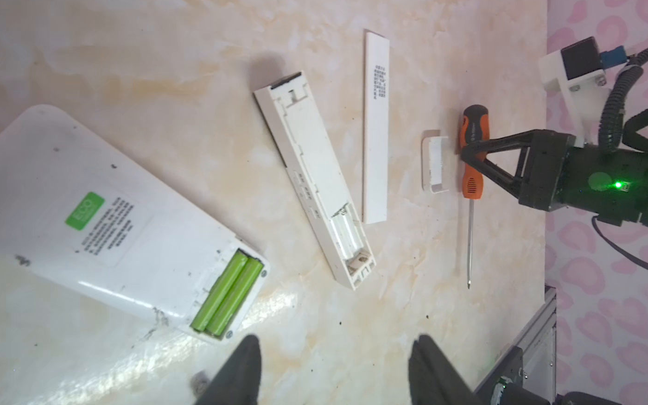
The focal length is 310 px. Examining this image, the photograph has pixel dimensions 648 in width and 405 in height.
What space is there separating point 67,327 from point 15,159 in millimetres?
76

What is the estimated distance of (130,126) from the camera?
15.9 centimetres

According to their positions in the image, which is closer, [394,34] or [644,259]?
[394,34]

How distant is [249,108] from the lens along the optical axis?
7.70 inches

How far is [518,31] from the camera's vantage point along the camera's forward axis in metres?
0.454

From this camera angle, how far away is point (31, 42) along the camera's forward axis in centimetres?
13.3

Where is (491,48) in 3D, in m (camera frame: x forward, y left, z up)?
(0.399, -0.228, 0.196)

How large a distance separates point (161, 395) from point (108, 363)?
0.035m

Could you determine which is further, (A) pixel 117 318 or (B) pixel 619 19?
(B) pixel 619 19

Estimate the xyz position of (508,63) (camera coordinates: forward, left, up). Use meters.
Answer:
(0.437, -0.275, 0.194)

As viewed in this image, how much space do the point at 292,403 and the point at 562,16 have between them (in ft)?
2.492

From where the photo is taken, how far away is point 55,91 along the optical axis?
0.460ft

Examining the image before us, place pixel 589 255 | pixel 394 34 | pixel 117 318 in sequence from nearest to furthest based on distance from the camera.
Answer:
pixel 117 318
pixel 394 34
pixel 589 255

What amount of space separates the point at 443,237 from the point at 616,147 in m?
0.173

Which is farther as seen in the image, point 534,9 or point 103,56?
point 534,9

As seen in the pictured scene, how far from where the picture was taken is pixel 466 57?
0.361 m

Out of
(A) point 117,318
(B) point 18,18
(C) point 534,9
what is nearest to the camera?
(B) point 18,18

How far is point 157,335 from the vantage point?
18.0cm

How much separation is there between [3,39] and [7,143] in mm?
43

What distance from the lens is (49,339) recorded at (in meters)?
0.150

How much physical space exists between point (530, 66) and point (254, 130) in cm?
52.6

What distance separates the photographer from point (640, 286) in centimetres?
56.5

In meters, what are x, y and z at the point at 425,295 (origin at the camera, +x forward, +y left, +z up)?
(0.341, -0.110, -0.093)
